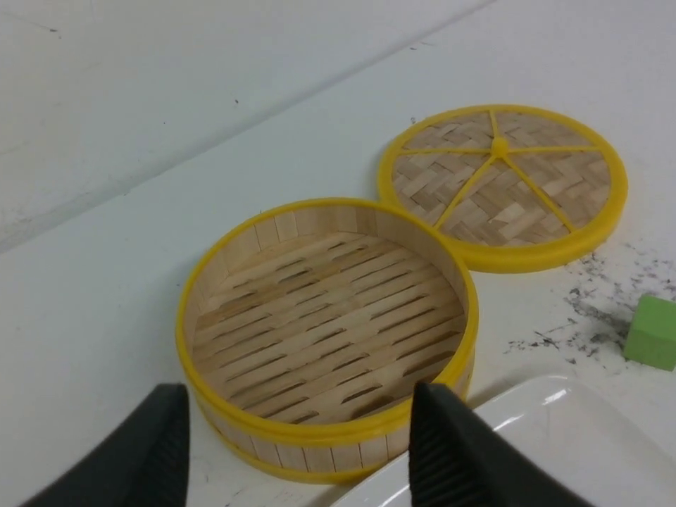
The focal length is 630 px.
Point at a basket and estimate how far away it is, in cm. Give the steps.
Location: (329, 305)
Edges: (216, 431), (435, 234)
Size in the image = √((435 - 216)² + (431 - 234)²) = 295 px
True size ≈ 22.8 cm
Distance from the camera = focal length · true size / size in the image = 630 · 22.8 / 295 = 48.7 cm
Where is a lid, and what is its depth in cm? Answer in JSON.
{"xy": [505, 173], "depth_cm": 57.8}
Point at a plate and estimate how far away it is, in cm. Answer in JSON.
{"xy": [551, 416], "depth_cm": 44.3}
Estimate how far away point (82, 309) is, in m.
0.594
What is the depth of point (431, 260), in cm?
52.3
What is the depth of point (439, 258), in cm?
51.0
